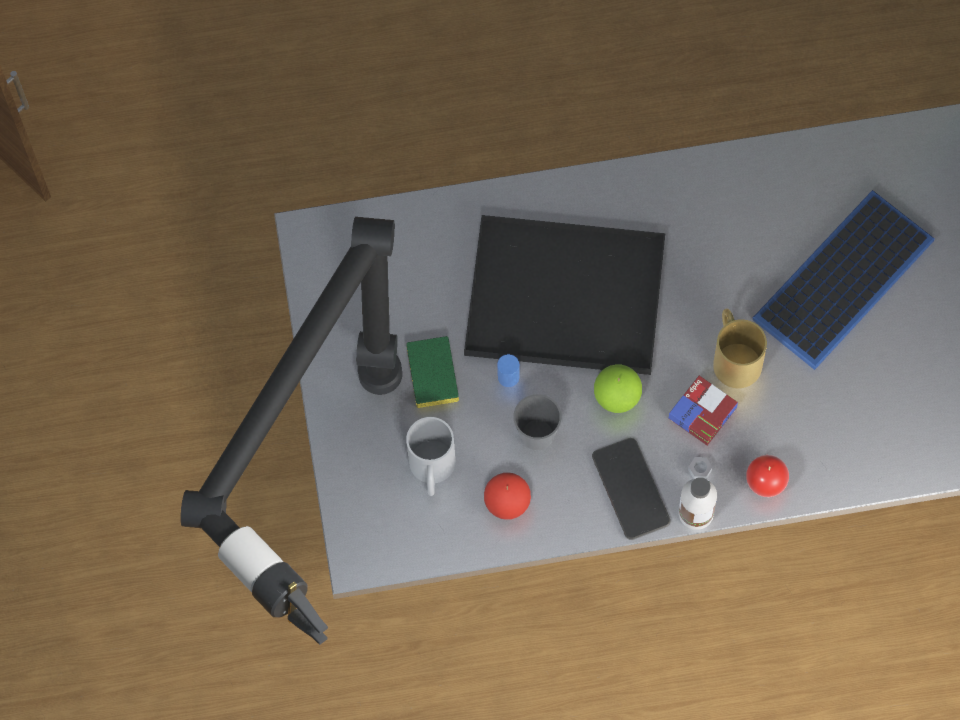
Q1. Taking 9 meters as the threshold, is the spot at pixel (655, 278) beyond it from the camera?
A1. No.

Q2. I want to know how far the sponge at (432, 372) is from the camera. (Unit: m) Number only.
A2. 4.42

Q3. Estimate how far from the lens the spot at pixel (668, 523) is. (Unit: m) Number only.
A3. 4.34

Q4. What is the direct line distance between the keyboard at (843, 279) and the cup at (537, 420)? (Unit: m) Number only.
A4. 0.55

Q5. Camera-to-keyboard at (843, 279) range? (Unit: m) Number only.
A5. 4.47

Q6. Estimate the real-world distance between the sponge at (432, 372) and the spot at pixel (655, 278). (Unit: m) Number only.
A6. 0.40

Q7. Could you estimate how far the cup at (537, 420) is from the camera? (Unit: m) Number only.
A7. 4.41

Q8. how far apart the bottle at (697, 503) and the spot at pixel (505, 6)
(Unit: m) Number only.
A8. 1.50

